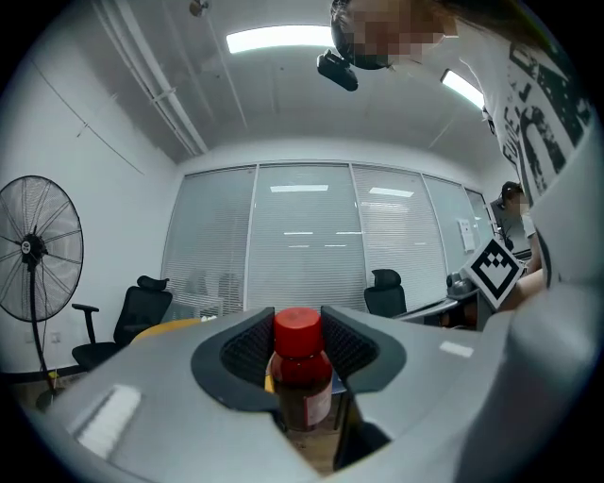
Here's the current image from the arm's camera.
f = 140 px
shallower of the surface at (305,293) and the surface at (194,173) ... the surface at (305,293)
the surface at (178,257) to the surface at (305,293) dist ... 1.40 m
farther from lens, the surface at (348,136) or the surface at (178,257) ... the surface at (348,136)
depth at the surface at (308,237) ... 1.34 m
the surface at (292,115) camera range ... 1.81 m
